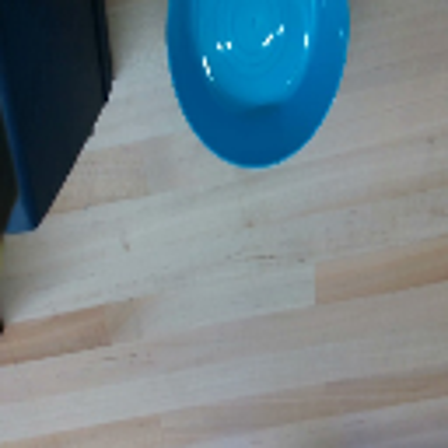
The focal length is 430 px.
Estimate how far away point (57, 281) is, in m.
0.381
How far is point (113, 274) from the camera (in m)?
0.382
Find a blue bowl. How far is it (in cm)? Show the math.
Position in the image: (257, 71)
Opposite edges: (173, 84), (337, 84)
Apparent size = 337 − 173 = 164 px
Actual size ≈ 11.7 cm
Depth = focal length × actual size ÷ apparent size = 430 × 11.7 ÷ 164 = 30.7 cm
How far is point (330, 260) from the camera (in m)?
0.386
